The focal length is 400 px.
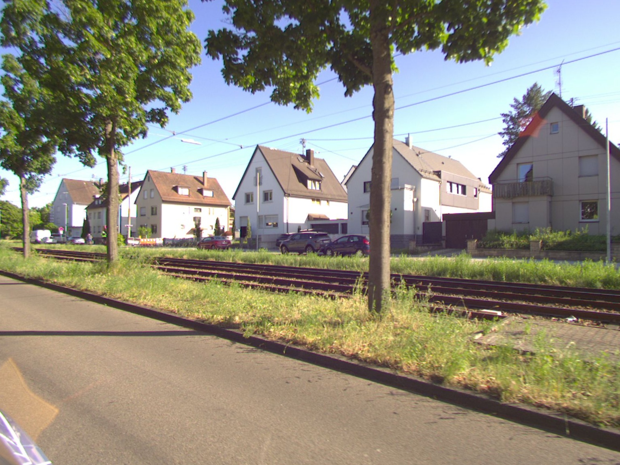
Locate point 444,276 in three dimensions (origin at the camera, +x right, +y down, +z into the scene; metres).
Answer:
(4.54, 1.45, 13.41)

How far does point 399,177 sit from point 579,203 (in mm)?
13677

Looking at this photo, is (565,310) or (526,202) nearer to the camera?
(565,310)

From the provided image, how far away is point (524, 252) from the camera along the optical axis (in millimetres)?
22119

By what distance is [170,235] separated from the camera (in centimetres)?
6531

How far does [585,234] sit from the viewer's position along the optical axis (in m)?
22.0

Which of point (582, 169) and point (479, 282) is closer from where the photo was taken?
point (479, 282)

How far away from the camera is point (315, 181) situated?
4834 centimetres

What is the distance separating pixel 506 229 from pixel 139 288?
81.4 feet

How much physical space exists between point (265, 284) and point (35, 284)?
22.9ft

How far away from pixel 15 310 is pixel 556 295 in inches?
495

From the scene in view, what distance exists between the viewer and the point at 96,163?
13933mm

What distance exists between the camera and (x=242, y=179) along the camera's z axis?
1959 inches

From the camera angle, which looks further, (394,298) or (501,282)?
(501,282)

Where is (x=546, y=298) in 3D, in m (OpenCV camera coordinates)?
(6.06, 1.64, 10.09)

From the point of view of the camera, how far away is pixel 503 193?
27.2m

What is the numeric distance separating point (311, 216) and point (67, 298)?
125 feet

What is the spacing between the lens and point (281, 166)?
4835cm

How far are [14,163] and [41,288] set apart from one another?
10031 mm

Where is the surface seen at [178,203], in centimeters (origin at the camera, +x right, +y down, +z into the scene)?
(-2093, -457, 6609)

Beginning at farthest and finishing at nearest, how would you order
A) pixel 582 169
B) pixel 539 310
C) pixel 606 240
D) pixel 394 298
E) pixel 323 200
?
pixel 323 200 > pixel 582 169 > pixel 606 240 > pixel 394 298 > pixel 539 310

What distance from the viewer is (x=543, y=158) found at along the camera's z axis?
26.5 m

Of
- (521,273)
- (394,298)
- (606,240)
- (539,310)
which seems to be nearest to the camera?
(539,310)
